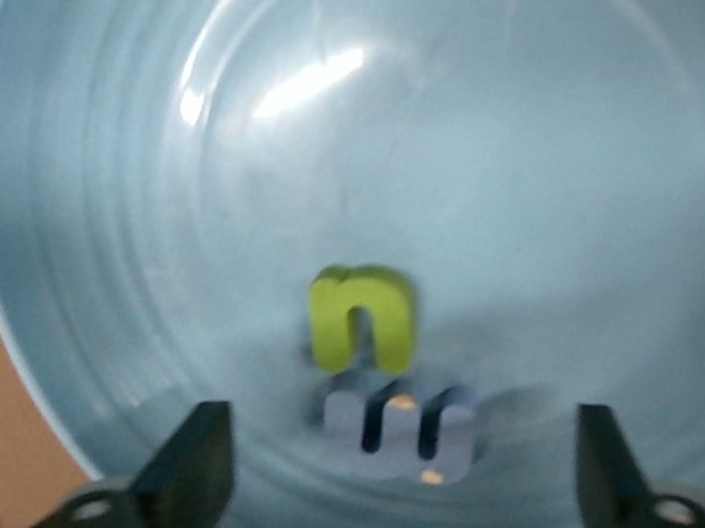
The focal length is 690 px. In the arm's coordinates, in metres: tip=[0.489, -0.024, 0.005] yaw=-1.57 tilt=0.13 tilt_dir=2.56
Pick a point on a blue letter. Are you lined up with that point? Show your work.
Blue letter: at (398, 423)
Spot straight below the gripper: (403, 450)
Error right in the image: about -0.001 m
Error up in the image: about 0.007 m
Image right, in the arm's axes = (cos(yaw), sin(yaw)) = (cos(-1.57), sin(-1.57)) = (0.001, -1.000)
Image up, in the arm's axes = (-sin(yaw), cos(yaw)) = (1.000, 0.001)
Move = error right * image right + error up * image up = -0.001 * (0.001, -1.000) + 0.007 * (1.000, 0.001) = (0.007, 0.001) m
Goal = tip + move = (0.489, -0.024) + (0.007, 0.001) = (0.496, -0.023) m
Distance to move = sqrt(0.007^2 + 0.001^2) = 0.007 m
Lined up (within 0.02 m)? 0.007 < 0.02, so yes
